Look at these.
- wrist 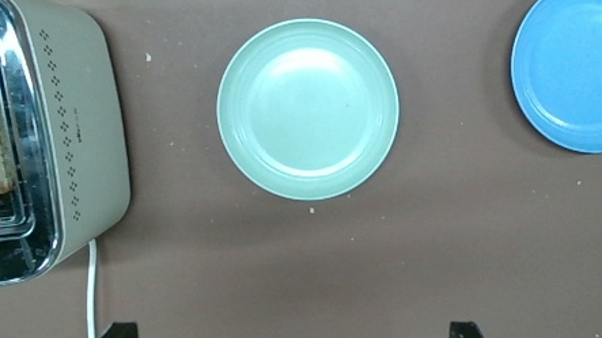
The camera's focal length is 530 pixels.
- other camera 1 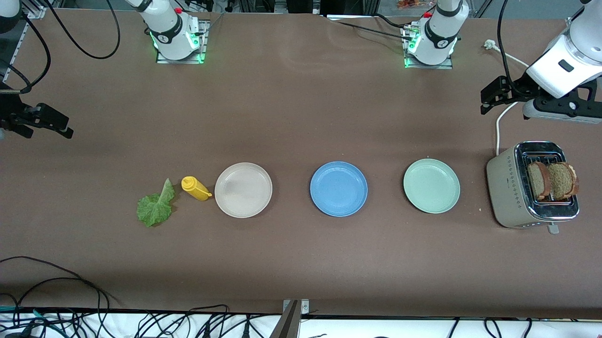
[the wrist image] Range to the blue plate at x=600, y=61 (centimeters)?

about 58.2 centimetres

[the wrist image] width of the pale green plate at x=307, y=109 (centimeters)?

about 19.9 centimetres

